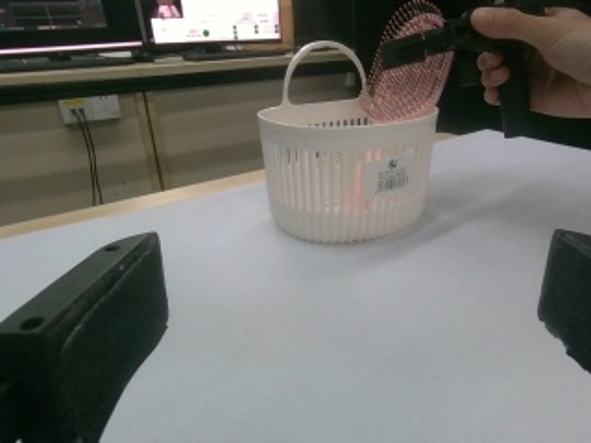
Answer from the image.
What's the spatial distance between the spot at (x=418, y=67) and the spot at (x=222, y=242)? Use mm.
Approx. 232 mm.
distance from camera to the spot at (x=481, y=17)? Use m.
Approx. 0.303 m.
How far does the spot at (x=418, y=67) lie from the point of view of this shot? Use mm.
Approx. 350 mm.
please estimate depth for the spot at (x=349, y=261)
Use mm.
Approx. 312 mm.
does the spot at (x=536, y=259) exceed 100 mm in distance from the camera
Yes.
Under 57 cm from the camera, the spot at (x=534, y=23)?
Yes.
